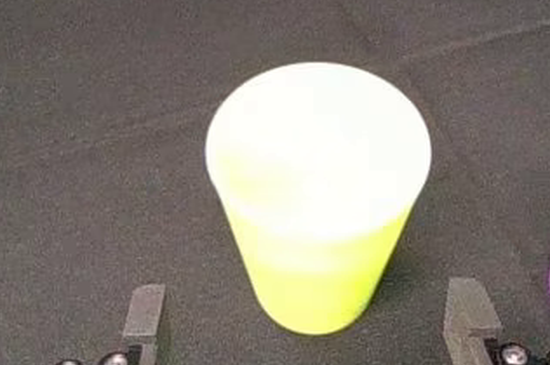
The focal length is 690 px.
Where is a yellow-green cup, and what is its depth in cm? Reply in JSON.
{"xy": [317, 146], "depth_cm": 21.9}
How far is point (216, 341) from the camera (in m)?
0.241
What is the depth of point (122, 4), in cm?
36.8
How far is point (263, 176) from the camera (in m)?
0.208
